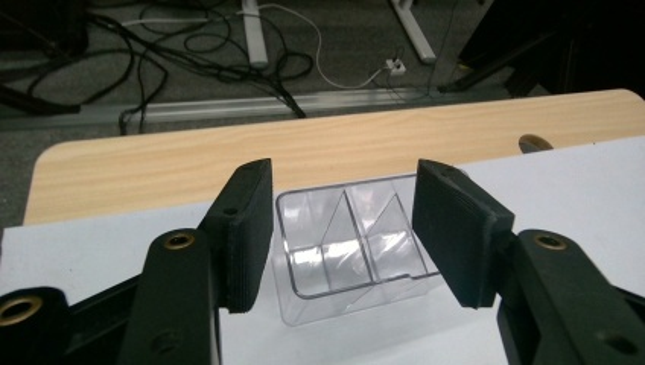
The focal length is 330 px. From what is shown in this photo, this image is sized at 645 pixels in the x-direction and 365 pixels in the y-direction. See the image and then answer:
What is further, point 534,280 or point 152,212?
point 152,212

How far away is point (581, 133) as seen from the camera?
440 millimetres

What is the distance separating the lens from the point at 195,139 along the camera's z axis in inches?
13.50

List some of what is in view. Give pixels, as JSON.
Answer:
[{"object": "clear box", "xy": [350, 251]}]

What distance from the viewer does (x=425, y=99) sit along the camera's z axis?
51.53 inches

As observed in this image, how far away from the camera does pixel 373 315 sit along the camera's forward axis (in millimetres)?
261

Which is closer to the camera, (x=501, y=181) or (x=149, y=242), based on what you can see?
(x=149, y=242)

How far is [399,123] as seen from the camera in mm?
396

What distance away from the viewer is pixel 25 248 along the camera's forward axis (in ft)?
0.807

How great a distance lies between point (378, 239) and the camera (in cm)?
29.4

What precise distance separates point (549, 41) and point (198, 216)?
140.3 cm

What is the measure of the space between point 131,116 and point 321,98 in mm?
639

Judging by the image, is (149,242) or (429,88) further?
(429,88)

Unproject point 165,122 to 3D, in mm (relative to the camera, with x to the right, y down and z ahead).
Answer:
(-506, -194, 1055)

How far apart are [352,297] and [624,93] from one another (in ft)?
1.893

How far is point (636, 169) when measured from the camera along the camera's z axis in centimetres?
39.2

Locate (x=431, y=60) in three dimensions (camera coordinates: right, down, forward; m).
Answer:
(0.466, -0.527, 1.414)

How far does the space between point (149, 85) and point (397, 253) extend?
1124 millimetres
